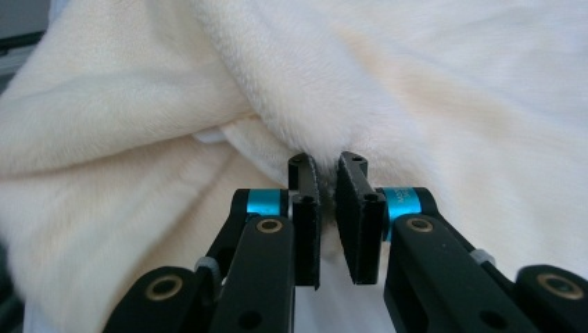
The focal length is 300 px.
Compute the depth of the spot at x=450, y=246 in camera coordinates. 0.061 m
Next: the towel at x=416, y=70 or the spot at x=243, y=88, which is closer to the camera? The spot at x=243, y=88
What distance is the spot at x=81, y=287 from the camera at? 0.104 m
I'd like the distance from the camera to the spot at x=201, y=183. 0.147 m
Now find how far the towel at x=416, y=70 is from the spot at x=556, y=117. 0.092 m
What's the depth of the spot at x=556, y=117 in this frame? 0.187 m
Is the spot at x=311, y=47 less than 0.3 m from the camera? Yes
